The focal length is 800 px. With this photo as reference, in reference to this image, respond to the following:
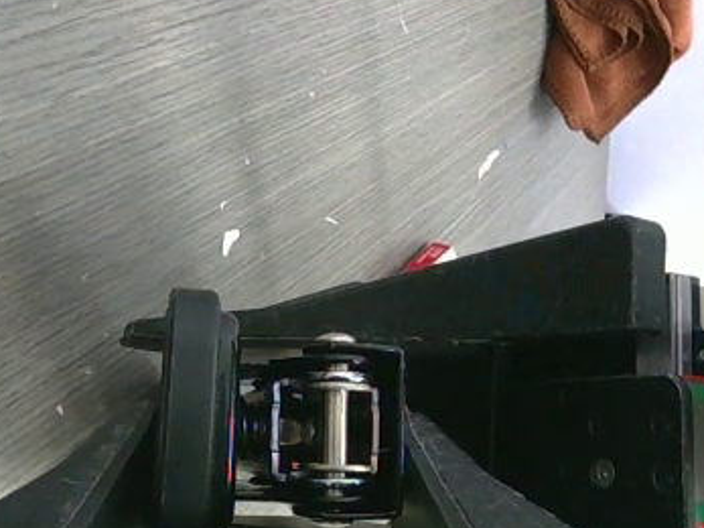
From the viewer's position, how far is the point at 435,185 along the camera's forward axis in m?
0.402

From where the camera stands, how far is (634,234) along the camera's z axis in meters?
0.153

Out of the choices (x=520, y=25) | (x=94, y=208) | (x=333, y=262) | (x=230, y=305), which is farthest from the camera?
(x=520, y=25)

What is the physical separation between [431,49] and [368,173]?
7.7cm

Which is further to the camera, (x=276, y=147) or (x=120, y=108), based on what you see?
(x=276, y=147)

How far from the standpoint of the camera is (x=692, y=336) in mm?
168

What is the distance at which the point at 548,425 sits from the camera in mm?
172

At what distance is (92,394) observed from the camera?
0.218m

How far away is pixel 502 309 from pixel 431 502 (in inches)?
2.98

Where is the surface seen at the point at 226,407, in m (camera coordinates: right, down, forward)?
(-0.018, 0.020, 0.110)

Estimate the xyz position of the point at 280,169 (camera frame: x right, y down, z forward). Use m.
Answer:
(-0.026, -0.033, 0.286)

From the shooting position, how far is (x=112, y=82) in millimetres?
212

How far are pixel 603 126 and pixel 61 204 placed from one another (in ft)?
1.358

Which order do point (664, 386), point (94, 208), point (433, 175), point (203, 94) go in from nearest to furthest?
point (664, 386), point (94, 208), point (203, 94), point (433, 175)

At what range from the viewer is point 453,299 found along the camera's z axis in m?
0.173

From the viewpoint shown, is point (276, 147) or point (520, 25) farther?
point (520, 25)

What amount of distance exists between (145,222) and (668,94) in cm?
60.6

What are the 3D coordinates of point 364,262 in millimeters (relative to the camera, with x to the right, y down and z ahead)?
(5, 0, 349)

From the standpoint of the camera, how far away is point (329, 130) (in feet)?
1.022

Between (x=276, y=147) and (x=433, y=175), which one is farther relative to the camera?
(x=433, y=175)

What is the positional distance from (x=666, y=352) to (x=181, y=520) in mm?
104

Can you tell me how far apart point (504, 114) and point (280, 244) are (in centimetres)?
22.9

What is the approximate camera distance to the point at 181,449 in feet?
0.341
